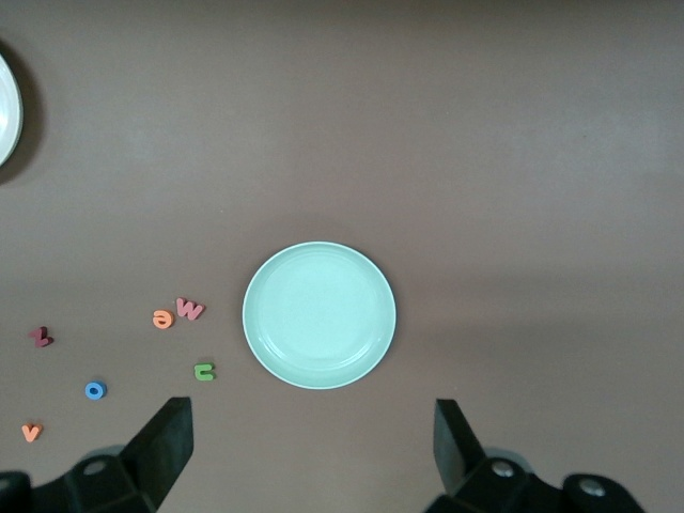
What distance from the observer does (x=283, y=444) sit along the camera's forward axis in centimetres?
59.3

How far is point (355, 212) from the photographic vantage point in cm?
54.4

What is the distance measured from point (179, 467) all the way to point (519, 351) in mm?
532

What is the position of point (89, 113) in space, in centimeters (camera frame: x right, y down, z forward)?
(-32.7, -18.5, 52.5)

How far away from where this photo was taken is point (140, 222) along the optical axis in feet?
1.789

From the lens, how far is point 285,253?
21.00 inches

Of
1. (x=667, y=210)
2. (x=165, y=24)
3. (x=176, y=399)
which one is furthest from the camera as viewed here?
(x=667, y=210)

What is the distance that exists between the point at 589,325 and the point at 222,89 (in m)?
0.582

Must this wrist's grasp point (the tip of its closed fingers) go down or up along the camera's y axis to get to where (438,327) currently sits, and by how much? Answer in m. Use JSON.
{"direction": "down", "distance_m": 0.035}

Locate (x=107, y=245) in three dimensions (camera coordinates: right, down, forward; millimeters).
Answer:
(-318, -17, 550)

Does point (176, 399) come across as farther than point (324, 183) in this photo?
No

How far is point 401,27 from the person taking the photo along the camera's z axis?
0.510 meters

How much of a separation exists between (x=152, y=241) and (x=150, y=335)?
131 millimetres

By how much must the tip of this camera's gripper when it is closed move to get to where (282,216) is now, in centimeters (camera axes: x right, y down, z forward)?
(-7.1, -11.5, 38.1)

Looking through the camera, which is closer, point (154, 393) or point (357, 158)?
point (357, 158)

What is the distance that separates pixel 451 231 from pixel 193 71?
388 mm

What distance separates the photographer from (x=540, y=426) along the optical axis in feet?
1.930

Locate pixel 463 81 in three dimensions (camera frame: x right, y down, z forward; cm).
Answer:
(15.0, -22.3, 52.0)

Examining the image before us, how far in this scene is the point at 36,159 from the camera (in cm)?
53.3

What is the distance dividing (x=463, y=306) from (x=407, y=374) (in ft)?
0.402

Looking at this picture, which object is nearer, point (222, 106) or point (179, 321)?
point (222, 106)

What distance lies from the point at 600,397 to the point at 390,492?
1.084 ft

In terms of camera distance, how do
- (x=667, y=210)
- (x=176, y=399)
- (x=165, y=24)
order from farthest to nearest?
(x=667, y=210)
(x=165, y=24)
(x=176, y=399)

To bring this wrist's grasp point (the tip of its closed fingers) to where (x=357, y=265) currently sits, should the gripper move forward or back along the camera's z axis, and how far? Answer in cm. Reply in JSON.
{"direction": "forward", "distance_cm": 37.7}

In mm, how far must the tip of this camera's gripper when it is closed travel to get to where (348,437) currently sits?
471

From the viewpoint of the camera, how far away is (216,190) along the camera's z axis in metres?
0.539

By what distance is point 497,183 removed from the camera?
53.8cm
